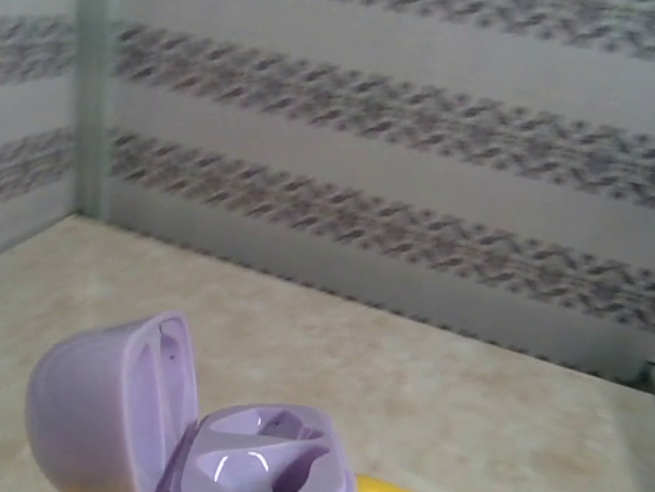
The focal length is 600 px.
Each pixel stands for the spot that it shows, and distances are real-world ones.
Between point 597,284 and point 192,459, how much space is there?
69.3 cm

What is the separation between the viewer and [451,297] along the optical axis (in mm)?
735

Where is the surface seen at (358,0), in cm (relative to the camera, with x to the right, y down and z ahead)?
(3.1, -25.5, 64.9)

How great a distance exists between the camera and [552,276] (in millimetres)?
697

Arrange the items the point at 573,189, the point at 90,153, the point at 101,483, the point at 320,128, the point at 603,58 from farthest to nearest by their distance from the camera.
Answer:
1. the point at 90,153
2. the point at 320,128
3. the point at 573,189
4. the point at 603,58
5. the point at 101,483

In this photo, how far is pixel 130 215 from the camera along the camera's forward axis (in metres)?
0.81

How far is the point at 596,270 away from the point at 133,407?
693 mm

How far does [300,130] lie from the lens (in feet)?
2.34

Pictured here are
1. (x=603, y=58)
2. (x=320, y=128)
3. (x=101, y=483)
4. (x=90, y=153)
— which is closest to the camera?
(x=101, y=483)

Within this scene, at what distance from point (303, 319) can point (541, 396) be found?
246mm

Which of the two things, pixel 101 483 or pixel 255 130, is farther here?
pixel 255 130

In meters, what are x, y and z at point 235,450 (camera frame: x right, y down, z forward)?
(-0.011, 0.025, 0.072)

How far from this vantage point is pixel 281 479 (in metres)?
0.07

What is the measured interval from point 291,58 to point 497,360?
39.8cm

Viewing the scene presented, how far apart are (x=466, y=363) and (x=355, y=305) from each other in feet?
0.45

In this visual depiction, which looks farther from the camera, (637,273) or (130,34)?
(130,34)

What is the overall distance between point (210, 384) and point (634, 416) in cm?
40.9

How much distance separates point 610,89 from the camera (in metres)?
0.62

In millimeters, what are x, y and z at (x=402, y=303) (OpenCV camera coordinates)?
(92, 72, 753)

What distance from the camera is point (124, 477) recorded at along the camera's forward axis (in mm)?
61

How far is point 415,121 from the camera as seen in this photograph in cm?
67.7

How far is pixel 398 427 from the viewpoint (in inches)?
19.98

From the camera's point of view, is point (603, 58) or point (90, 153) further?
point (90, 153)
